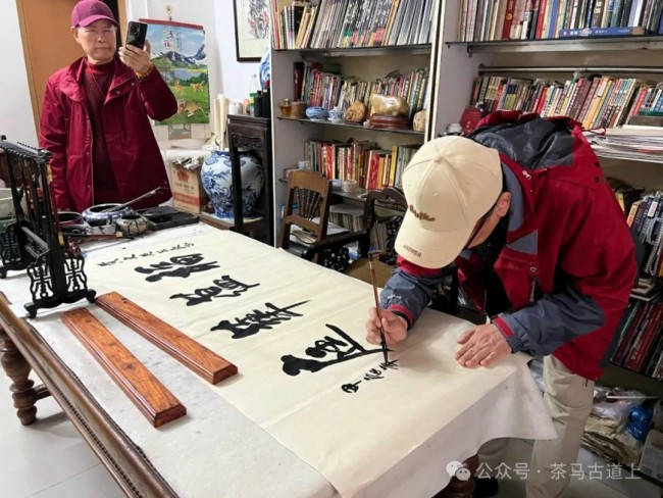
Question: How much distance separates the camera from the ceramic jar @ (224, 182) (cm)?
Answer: 309.3 centimetres

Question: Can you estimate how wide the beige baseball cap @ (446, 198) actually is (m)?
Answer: 0.160 metres

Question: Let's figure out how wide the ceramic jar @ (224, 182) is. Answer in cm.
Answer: 27.7 centimetres

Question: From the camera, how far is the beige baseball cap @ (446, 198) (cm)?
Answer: 121.7 centimetres

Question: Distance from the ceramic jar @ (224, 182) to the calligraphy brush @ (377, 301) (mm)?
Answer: 1869 millimetres

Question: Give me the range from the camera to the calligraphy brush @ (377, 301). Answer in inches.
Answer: 53.7 inches

